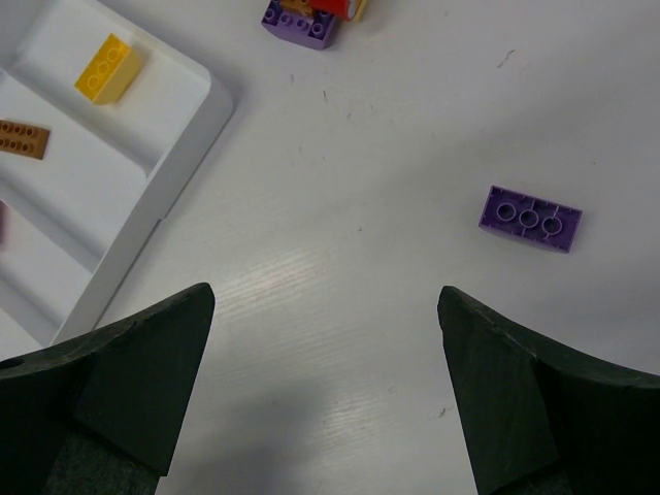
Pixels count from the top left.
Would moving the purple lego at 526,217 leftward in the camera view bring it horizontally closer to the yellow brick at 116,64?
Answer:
yes
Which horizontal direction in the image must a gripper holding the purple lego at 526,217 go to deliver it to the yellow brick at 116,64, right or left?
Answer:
left
